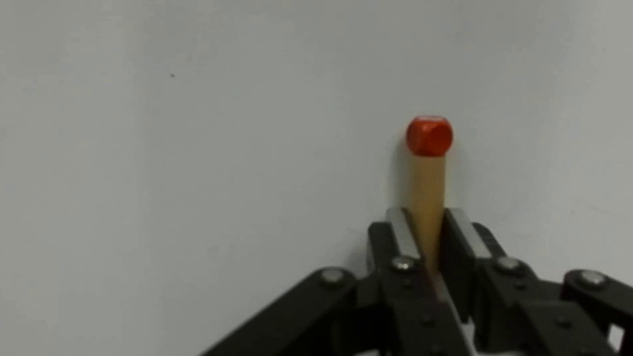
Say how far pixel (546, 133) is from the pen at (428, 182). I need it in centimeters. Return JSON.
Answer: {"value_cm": 4.2}
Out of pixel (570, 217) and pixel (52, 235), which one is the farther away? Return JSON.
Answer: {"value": "pixel (52, 235)"}
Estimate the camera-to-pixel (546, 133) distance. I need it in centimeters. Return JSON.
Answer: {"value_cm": 15.8}
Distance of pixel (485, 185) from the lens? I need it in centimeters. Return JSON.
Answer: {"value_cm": 16.4}
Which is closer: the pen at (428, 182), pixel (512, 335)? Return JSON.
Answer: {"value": "pixel (512, 335)"}
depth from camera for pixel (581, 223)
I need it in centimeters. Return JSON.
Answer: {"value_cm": 16.4}
